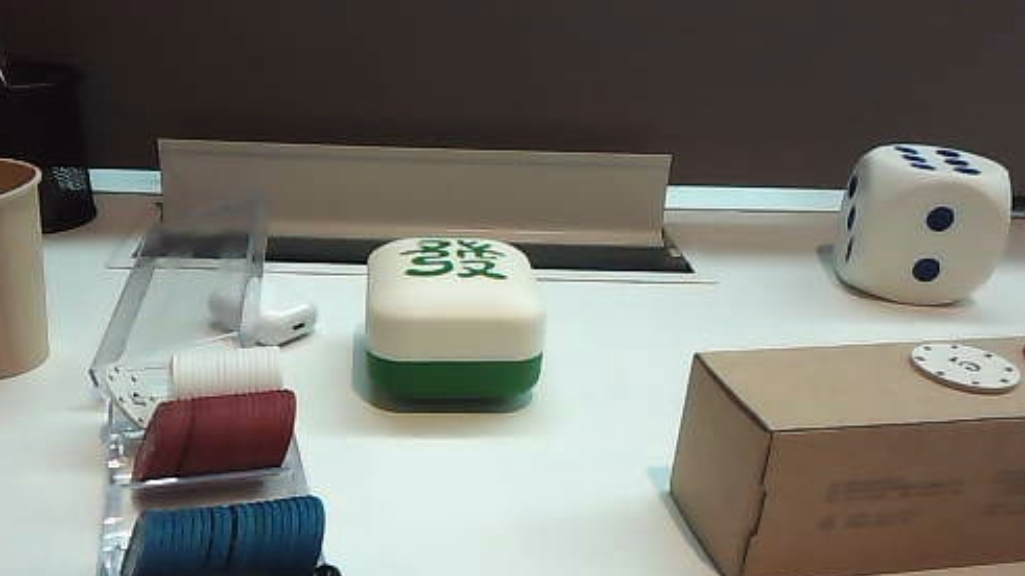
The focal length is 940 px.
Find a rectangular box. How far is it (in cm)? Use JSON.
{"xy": [827, 464], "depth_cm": 33.1}
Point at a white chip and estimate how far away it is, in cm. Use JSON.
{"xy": [963, 366], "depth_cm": 36.2}
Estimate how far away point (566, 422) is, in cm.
45.1
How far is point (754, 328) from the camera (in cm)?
55.4
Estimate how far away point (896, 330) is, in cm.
55.8
